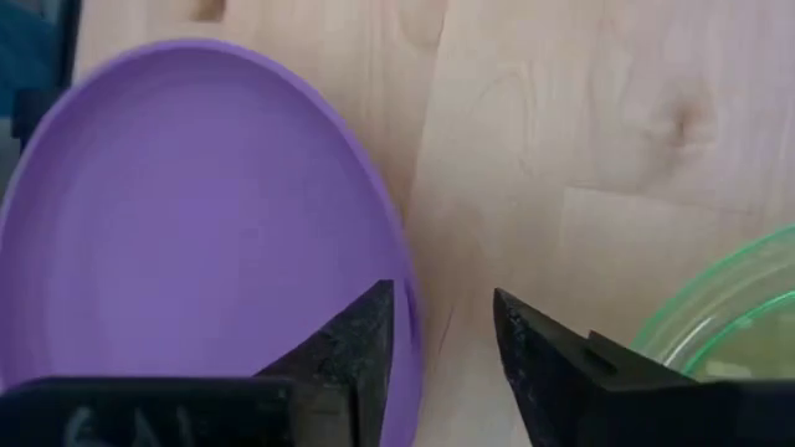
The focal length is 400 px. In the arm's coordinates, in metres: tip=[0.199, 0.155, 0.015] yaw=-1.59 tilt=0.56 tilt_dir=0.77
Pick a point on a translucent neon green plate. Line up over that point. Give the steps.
Translucent neon green plate: at (718, 334)
Spot straight below the gripper: (460, 286)
Error right in the picture ~ 0.068 m
Error up in the picture ~ -0.010 m
Picture right, in the arm's axes = (cos(yaw), sin(yaw)) = (cos(-1.59), sin(-1.59)) = (-0.019, -1.000)
Picture up, in the arm's axes = (-sin(yaw), cos(yaw)) = (1.000, -0.019)
Move = error right * picture right + error up * picture up = 0.068 * (-0.019, -1.000) + (-0.010) * (1.000, -0.019) = (-0.011, -0.068) m
Goal = tip + move = (0.199, 0.155) + (-0.011, -0.068) = (0.188, 0.087) m
Distance to move = sqrt((-0.011)**2 + (-0.068)**2) = 0.069 m
Lined up to begin with (within 0.02 m)? 0.069 >= 0.02, so no
